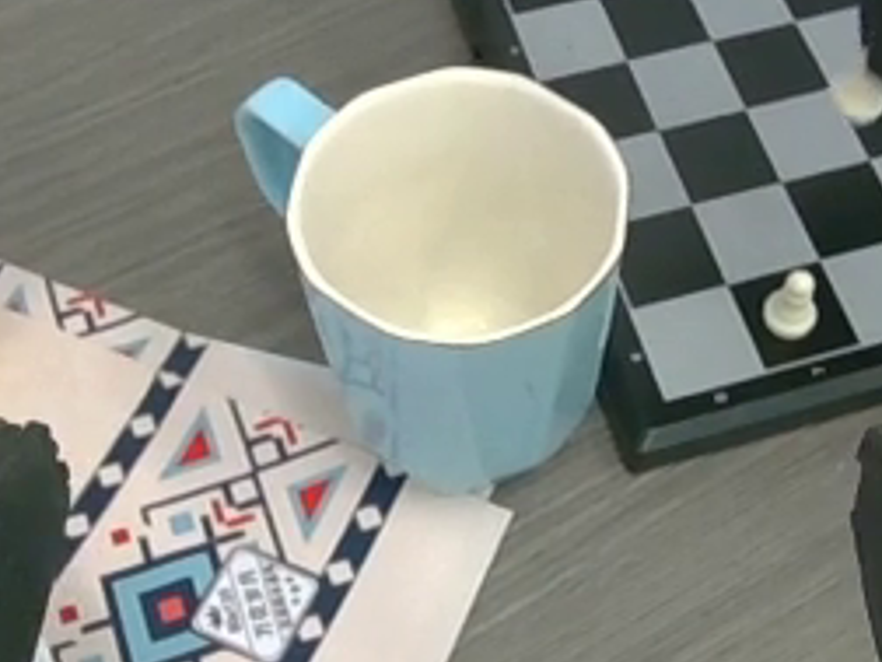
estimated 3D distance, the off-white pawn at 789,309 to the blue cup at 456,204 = 11 cm
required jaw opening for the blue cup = 8 cm
